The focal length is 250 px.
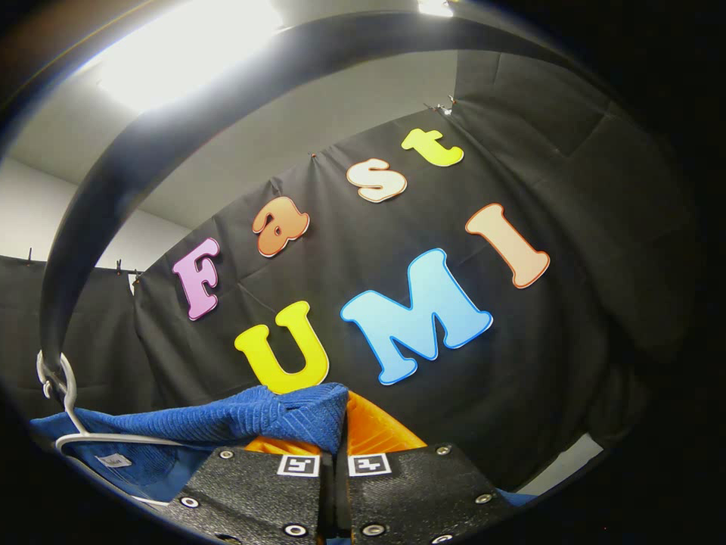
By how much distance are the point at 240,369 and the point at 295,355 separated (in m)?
0.202

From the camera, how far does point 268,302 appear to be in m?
0.710

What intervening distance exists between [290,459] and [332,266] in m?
0.673

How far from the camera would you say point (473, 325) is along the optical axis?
1.994 ft

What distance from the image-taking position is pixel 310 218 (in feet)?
2.585

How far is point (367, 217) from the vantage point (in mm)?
757

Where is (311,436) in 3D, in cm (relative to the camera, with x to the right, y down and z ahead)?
(-1.9, 7.7, 7.7)

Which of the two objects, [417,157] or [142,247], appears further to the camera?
[142,247]

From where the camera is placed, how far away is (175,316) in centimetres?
71.6

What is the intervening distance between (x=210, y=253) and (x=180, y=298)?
23.9 cm

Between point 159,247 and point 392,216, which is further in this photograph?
point 159,247

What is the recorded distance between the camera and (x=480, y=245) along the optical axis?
26.70 inches

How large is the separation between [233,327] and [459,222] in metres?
0.822

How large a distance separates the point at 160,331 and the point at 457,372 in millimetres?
1077

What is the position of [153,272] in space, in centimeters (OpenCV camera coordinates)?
(-89.8, -0.9, 75.8)

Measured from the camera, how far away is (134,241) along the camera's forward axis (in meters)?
1.398

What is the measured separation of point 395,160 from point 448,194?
254 millimetres

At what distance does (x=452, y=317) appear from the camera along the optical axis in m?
0.624

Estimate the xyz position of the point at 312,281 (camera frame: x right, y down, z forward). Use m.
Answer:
(-0.149, 0.032, 0.713)

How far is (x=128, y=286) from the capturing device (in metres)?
0.686
